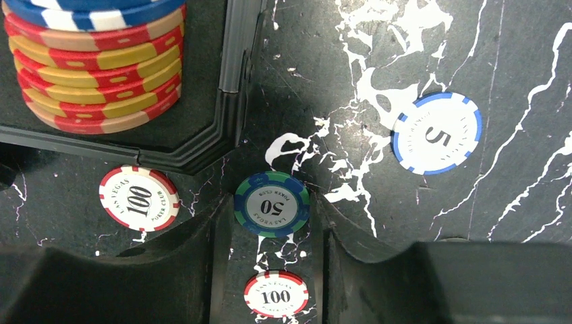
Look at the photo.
How far off is the red-and-white chip located at x=137, y=192 from whoever took this picture? No need to be exact. -> 15 cm.
Could you work out the distance between the blue-and-white chip located at x=438, y=128 and the red-and-white chip located at x=137, y=192? No need to be exact. -> 15 cm.
How much jaw opening does the blue-and-white chip located at x=438, y=128 require? No need to be exact. -> 4 cm.
